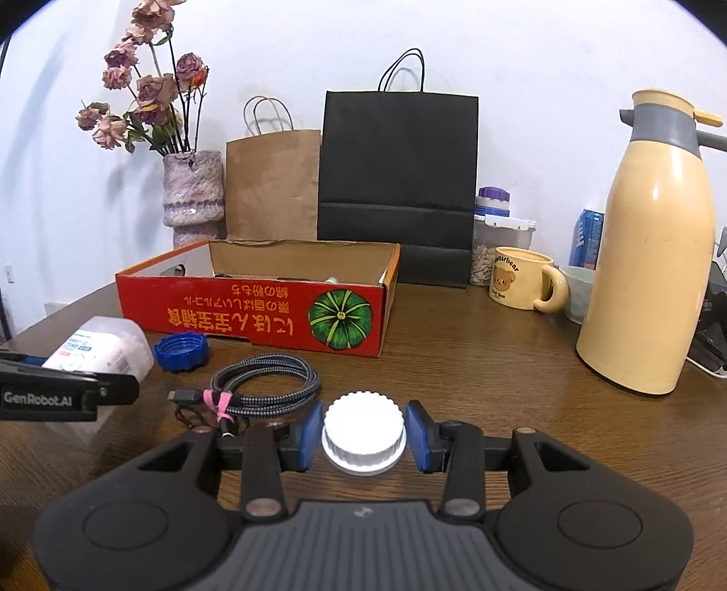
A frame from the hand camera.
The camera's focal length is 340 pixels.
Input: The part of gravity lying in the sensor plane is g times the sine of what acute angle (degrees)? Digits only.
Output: 72
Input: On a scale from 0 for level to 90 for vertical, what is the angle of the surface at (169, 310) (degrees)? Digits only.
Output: 87
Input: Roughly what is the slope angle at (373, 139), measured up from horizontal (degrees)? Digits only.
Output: 87
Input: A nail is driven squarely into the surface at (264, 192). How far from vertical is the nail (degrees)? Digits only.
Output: 82
